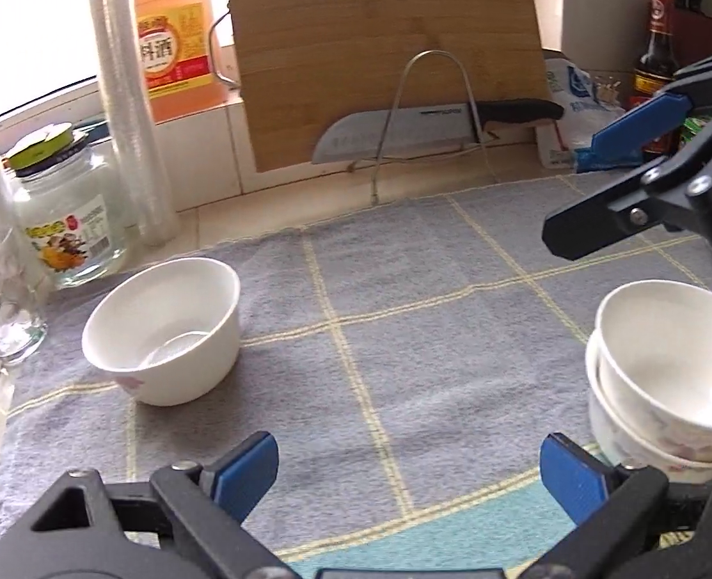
Prompt: Compared with the point at (625,325), is the point at (538,318) farther from the camera?
Response: Yes

Prompt: camera to the grey checked dish mat at (415,306) distance pls
Response: Looks like 13.4 inches.

Prompt: How far does the point at (459,256) lie from the point of view of this shot?
Response: Close to 15.1 inches.

Prompt: how much further back is the point at (40,194) compared to the point at (489,400)
Response: 3.9 inches, approximately.

